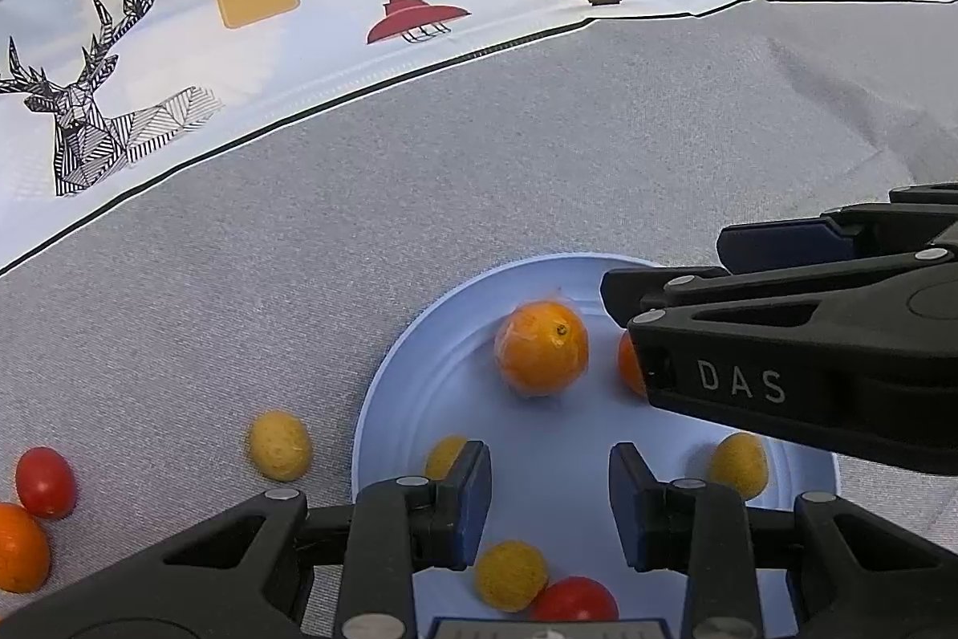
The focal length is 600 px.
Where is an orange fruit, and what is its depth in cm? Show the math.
Position in the image: (539, 345)
Edges: (495, 356), (587, 340)
Size in pixels = √((587 − 495)² + (356 − 340)²) = 93 px
Physical size ≈ 3.8 cm
Depth = focal length × physical size ÷ size in pixels = 600 × 3.8 ÷ 93 = 24.5 cm
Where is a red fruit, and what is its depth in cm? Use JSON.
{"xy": [570, 599], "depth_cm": 19.6}
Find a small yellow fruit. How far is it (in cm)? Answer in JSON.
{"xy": [509, 570], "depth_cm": 20.3}
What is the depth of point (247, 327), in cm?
25.0
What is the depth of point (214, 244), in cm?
26.7
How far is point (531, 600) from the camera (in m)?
0.202
